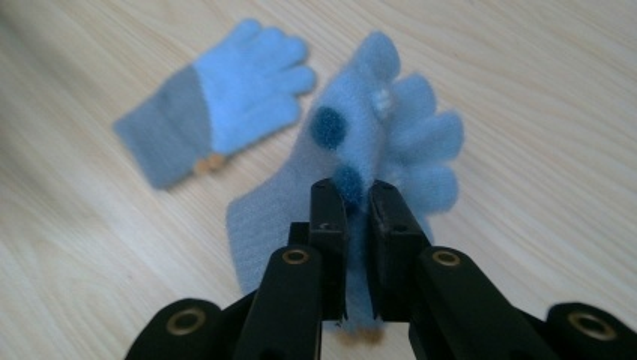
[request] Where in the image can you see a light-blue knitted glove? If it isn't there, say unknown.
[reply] column 391, row 143
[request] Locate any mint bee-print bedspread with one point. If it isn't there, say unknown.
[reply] unknown
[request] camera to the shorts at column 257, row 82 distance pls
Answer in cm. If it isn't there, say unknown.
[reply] unknown
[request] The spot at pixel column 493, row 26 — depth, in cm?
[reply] roughly 23.8 cm
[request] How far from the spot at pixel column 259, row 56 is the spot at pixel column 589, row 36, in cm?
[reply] roughly 23.8 cm
